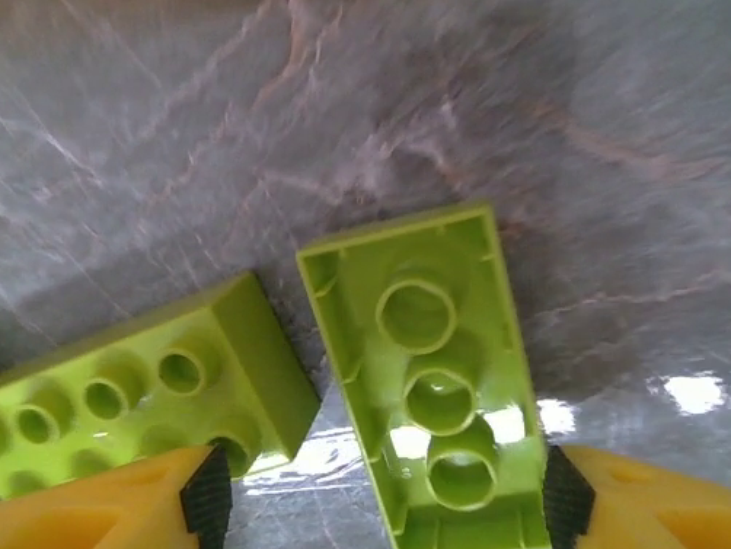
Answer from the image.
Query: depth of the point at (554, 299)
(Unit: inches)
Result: That's 4.0 inches.
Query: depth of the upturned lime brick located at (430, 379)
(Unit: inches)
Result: That's 4.0 inches.
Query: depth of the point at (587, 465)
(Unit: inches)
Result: That's 3.2 inches.
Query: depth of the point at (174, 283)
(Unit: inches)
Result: That's 4.5 inches.
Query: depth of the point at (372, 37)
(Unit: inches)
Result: That's 3.7 inches.
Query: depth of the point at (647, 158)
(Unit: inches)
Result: That's 3.6 inches.
